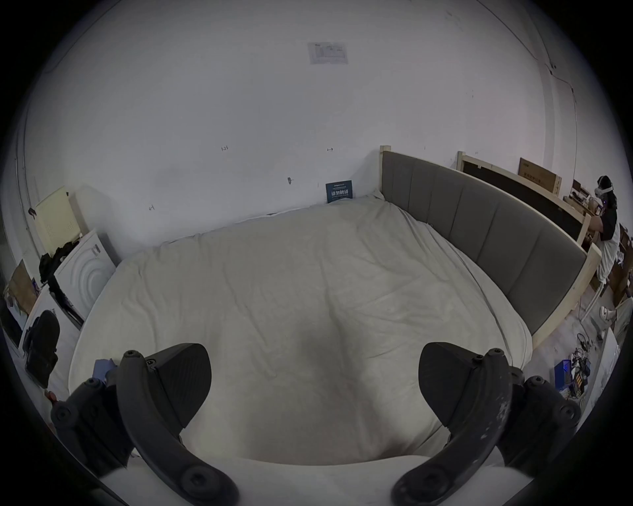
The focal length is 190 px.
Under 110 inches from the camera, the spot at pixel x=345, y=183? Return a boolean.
true
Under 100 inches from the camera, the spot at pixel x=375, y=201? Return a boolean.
true
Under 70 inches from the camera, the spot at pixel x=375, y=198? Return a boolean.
true
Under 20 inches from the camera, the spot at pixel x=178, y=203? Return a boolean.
false
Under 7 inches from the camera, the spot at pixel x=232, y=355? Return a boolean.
false
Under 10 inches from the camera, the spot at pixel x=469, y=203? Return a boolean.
false
